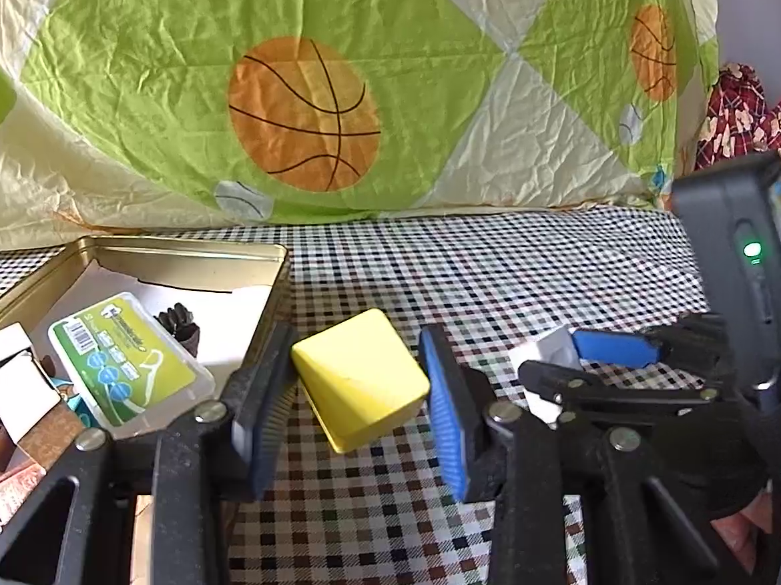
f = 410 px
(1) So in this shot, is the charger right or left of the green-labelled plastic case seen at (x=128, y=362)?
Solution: Right
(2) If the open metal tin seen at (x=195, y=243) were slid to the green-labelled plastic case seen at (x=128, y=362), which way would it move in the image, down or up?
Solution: Down
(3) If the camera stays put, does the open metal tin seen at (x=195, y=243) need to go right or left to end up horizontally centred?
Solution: Right
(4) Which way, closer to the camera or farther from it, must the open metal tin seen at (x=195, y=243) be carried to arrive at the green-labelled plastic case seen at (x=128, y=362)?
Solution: Closer
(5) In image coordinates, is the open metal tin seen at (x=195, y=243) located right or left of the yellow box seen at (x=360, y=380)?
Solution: Left
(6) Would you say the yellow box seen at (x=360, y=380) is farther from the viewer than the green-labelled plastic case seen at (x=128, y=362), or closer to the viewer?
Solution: Closer
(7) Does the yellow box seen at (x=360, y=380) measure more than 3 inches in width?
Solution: No
